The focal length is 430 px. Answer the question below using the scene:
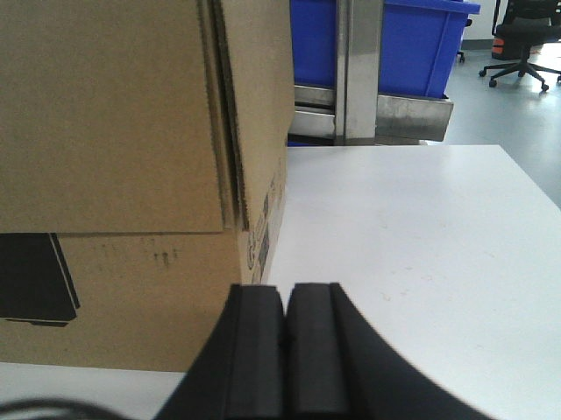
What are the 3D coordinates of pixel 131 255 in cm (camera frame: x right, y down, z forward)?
(-9.1, 3.8, 26.7)

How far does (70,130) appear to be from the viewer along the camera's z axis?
0.734 ft

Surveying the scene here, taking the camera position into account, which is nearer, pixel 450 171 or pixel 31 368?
pixel 31 368

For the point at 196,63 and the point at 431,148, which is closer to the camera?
the point at 196,63

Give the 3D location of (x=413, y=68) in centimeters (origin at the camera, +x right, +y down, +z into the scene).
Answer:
(22.0, -20.7, 71.8)

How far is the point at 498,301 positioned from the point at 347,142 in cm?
39.5

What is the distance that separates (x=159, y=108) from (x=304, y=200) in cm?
33.7

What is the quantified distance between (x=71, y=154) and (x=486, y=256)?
374mm

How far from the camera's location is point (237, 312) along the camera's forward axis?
0.10 meters

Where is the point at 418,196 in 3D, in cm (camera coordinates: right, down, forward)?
(17.1, 0.3, 53.3)

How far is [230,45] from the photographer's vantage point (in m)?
0.22

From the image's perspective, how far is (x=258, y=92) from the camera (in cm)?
29.2

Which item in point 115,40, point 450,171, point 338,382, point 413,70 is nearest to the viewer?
point 338,382

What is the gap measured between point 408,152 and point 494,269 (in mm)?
278

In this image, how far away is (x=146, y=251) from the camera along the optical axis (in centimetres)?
26.5

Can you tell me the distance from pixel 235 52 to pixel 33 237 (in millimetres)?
163

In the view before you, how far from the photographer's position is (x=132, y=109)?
8.52 inches

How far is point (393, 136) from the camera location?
29.85 inches

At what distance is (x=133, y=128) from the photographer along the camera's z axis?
221mm

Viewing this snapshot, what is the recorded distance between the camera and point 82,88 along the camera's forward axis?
0.699ft

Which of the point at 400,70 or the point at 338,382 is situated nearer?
the point at 338,382

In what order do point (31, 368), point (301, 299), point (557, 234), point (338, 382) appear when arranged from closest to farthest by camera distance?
1. point (338, 382)
2. point (301, 299)
3. point (31, 368)
4. point (557, 234)

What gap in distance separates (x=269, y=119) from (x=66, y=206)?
0.520 ft
